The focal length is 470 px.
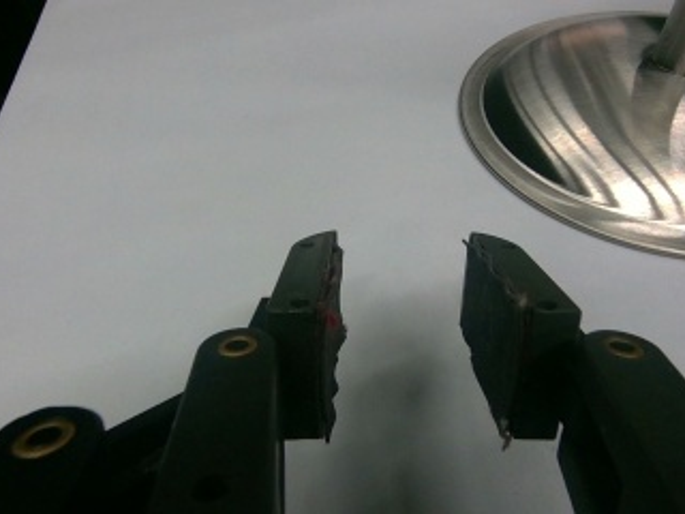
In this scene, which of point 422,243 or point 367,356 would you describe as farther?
point 422,243

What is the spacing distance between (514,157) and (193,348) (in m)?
0.120

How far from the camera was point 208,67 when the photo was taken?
0.757 feet

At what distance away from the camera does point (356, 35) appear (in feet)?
0.768

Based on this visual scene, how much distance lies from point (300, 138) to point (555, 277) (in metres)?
0.110

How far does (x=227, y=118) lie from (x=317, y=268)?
142 millimetres

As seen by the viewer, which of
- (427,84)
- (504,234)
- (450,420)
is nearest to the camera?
(450,420)

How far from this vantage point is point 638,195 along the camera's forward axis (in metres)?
0.141

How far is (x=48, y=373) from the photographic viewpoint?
5.25 inches

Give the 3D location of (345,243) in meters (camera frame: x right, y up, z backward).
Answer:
(0.001, 0.004, -0.150)

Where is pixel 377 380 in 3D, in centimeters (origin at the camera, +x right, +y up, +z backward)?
(0.9, -3.2, -12.0)

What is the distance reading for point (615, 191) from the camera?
142 mm

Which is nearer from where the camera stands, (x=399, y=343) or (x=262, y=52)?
(x=399, y=343)

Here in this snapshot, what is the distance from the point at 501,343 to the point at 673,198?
0.353 ft

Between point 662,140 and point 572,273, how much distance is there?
0.063 meters

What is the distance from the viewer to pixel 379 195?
0.161m

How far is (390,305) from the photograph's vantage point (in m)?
0.133

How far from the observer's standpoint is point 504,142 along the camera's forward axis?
0.162m

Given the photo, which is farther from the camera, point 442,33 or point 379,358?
point 442,33

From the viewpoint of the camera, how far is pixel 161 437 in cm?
5.9

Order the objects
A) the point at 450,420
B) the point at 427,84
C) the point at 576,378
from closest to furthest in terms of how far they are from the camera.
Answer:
the point at 576,378 < the point at 450,420 < the point at 427,84

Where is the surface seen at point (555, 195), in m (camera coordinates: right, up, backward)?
(0.068, 0.020, -0.146)

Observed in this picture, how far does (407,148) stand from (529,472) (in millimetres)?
116
